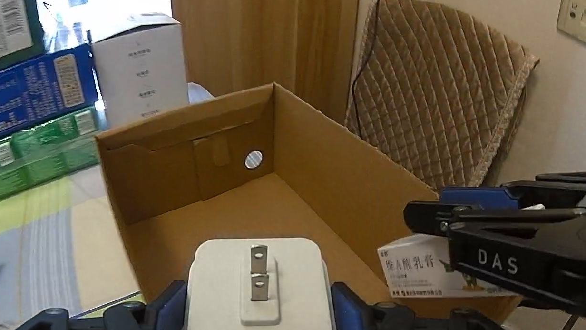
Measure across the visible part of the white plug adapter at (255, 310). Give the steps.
Actual size ~ 5.4 cm
Opposite edges: (185, 312), (332, 308)
Size in the image = sqrt((332 - 185)**2 + (312 - 308)**2) = 147 px
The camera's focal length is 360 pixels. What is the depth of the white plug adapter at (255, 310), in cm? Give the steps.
Depth = focal length * actual size / size in the image = 360 * 5.4 / 147 = 13.2 cm
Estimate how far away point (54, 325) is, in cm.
7.9
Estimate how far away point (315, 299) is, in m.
0.128
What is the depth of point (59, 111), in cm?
42.2
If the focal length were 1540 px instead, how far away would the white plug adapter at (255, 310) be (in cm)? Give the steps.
Depth = focal length * actual size / size in the image = 1540 * 5.4 / 147 = 56.6 cm
